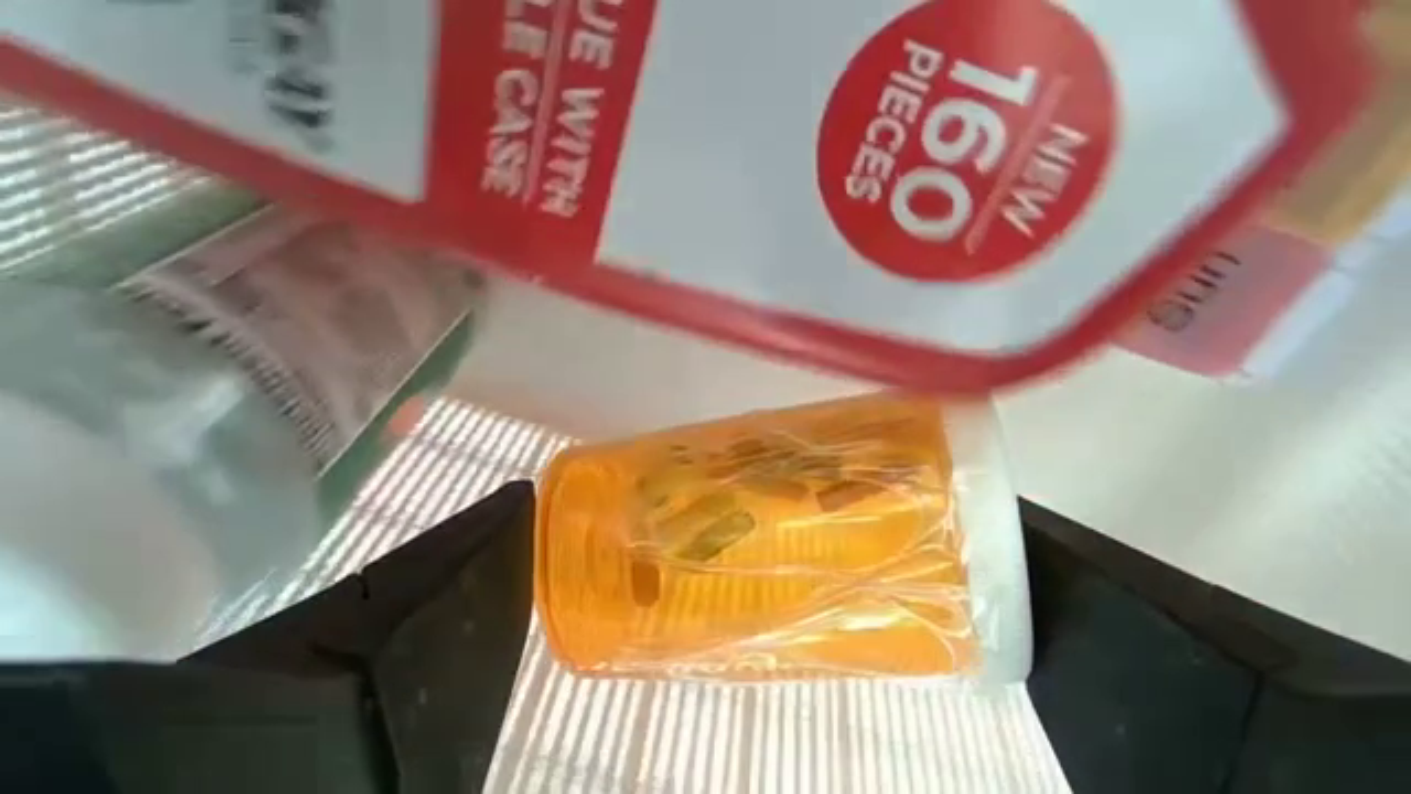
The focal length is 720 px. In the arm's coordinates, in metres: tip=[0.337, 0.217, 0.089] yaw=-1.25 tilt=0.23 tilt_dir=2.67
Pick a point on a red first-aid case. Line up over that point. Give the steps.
Red first-aid case: at (889, 188)
Spot straight below the gripper: (776, 528)
Offset right in the image ≈ 0.010 m
Offset up in the image ≈ 0.053 m
Image right, in the arm's axes = (cos(yaw), sin(yaw)) = (cos(-1.25), sin(-1.25)) = (0.315, -0.949)
Image up, in the arm's axes = (-sin(yaw), cos(yaw)) = (0.949, 0.315)
Move = offset right * image right + offset up * image up = 0.010 * (0.315, -0.949) + 0.053 * (0.949, 0.315) = (0.053, 0.007) m
Target = tip + move = (0.337, 0.217) + (0.053, 0.007) = (0.390, 0.224) m
Distance to move = sqrt(0.053^2 + 0.007^2) = 0.053 m
Already lined up (within 0.02 m)? 0.053 >= 0.02, so no
